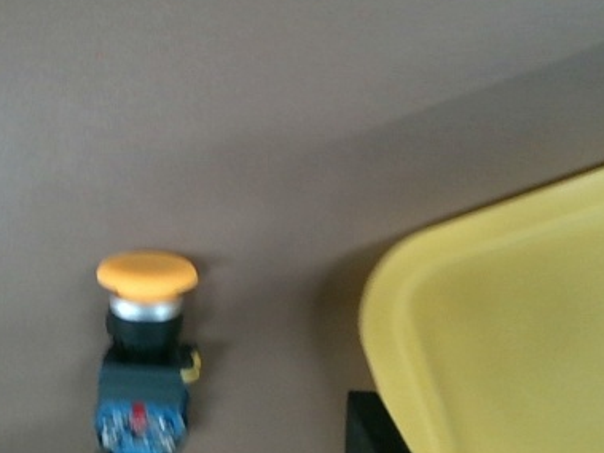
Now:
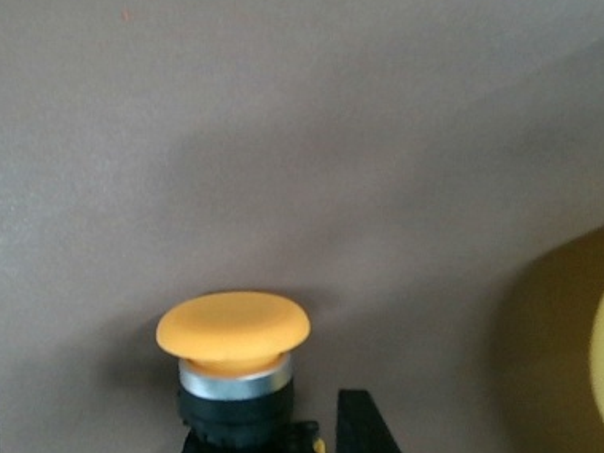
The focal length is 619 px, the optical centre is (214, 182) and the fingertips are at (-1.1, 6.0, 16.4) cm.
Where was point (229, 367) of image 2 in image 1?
[143, 301]
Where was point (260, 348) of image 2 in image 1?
[165, 290]
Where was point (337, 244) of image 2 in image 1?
[221, 227]
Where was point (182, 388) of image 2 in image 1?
[110, 312]
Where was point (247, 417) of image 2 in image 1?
[151, 333]
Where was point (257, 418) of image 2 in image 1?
[157, 334]
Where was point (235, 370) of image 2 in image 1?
[146, 303]
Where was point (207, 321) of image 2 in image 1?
[131, 269]
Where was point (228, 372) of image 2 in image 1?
[142, 304]
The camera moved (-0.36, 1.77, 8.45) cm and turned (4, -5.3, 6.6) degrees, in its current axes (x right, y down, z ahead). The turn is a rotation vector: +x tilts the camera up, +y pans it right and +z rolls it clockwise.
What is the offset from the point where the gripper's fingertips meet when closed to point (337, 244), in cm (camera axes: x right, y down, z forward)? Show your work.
In image 1: (221, 227)
Lens distortion: small
Corrected for the turn = (221, 227) rotated by (-4, 5.3, -6.6) degrees = (286, 267)
Parallax in x = 286 - 337 = -51 px
Pixels from centre = 286 - 214 = 72 px
Depth = (focal length · move right - pixels from centre · move ahead) / parallax = (619 · (-0.36) - 72 · 8.45) / (-51) = (-222.84 - 608.4) / (-51) = -831.24 / (-51) = 16.3 cm
Right of the camera = (x - centre x) · depth / focal length = (337 - 214) · 16.3 / 619 = 3.2 cm
Down from the camera = (y - centre y) · depth / focal length = (244 - 182) · 16.3 / 619 = 1.6 cm
From the fingertips = (right, down, depth) - fingertips = (3.2, 1.6, 16.3) - (-1.1, 6.0, 16.4) = (4.3, -4.4, -0.1) cm
Between the fingers? no
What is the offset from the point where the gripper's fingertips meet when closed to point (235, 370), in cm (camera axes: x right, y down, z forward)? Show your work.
In image 1: (146, 303)
Lens distortion: small, but the parallax is too slight for a reliable depth
Estimated depth ≈ 14.7 cm
Right of the camera = (x - centre x) · depth / focal length = (235 - 214) · 14.7 / 619 = 0.5 cm
Down from the camera = (y - centre y) · depth / focal length = (370 - 182) · 14.7 / 619 = 4.5 cm
From the fingertips = (right, down, depth) - fingertips = (0.5, 4.5, 14.7) - (-1.1, 6.0, 16.4) = (1.6, -1.5, -1.7) cm
Between the fingers? maybe
